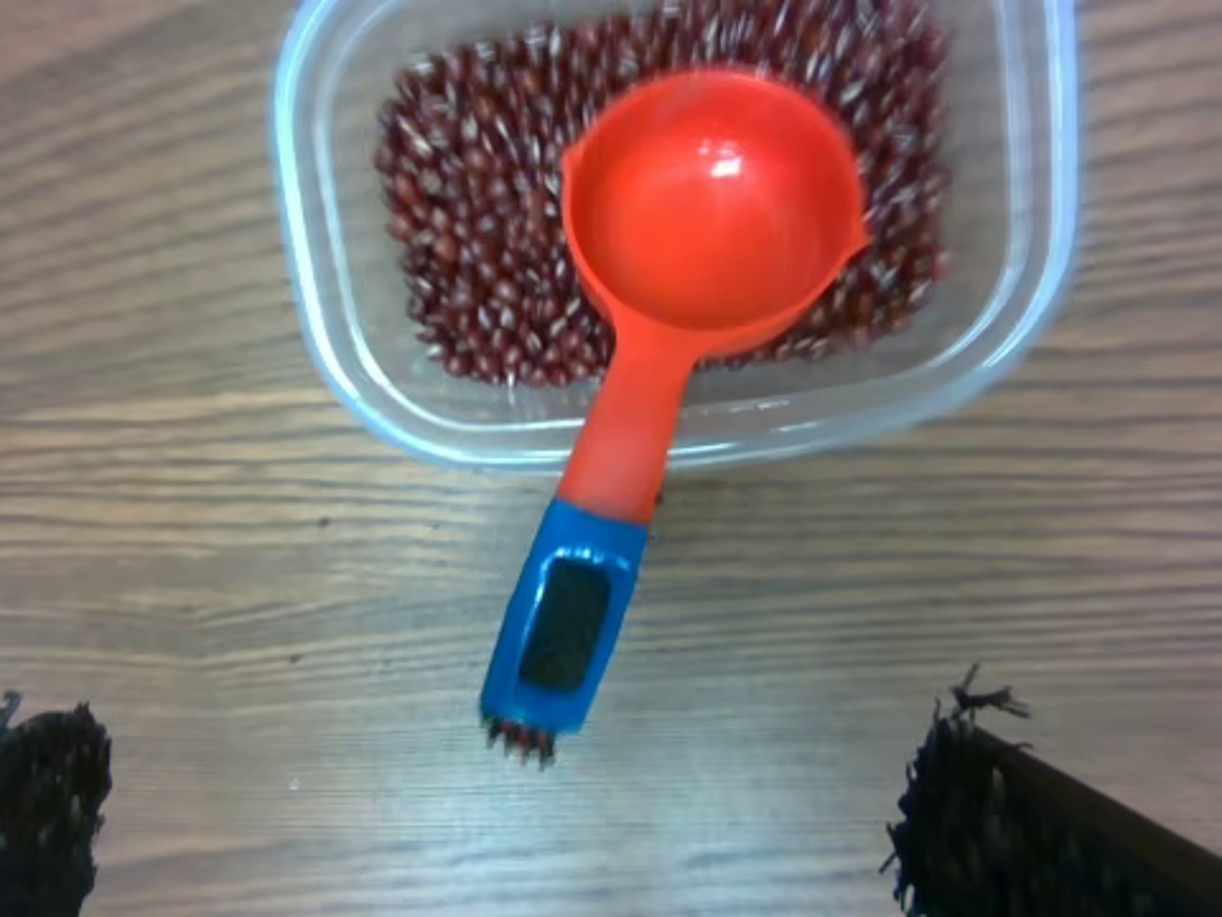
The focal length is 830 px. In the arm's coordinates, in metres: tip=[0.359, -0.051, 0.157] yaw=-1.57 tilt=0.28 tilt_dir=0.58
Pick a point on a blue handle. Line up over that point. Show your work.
Blue handle: pixel (594, 543)
Where the gripper would land: (577, 553)
Gap right in the picture ≈ 0.003 m
Gap up in the picture ≈ 0.002 m
Picture right, in the arm's axes = (cos(yaw), sin(yaw)) = (cos(-1.57), sin(-1.57)) = (0.001, -1.000)
Picture up, in the arm's axes = (-sin(yaw), cos(yaw)) = (1.000, 0.001)
Move = gap right × picture right + gap up × picture up = 0.003 × (0.001, -1.000) + 0.002 × (1.000, 0.001) = (0.002, -0.003) m
New position = tip + move = (0.359, -0.051) + (0.002, -0.003) = (0.361, -0.054) m
Distance to move = √(0.002² + (-0.003)²) = 0.004 m
Lined up before the move (within 0.02 m)? 0.004 < 0.02, so yes
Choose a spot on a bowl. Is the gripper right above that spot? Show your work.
Bowl: pixel (787, 408)
Where the gripper would land: (577, 553)
Gap right in the picture ≈ 0.043 m
Gap up in the picture ≈ 0.029 m
Picture right, in the arm's axes = (cos(yaw), sin(yaw)) = (cos(-1.57), sin(-1.57)) = (0.001, -1.000)
Picture up, in the arm's axes = (-sin(yaw), cos(yaw)) = (1.000, 0.001)
Move = gap right × picture right + gap up × picture up = 0.043 × (0.001, -1.000) + 0.029 × (1.000, 0.001) = (0.029, -0.043) m
New position = tip + move = (0.359, -0.051) + (0.029, -0.043) = (0.388, -0.094) m
Distance to move = √(0.029² + (-0.043)²) = 0.052 m
Lined up (within 0.02 m)? 0.052 ≥ 0.02, so no
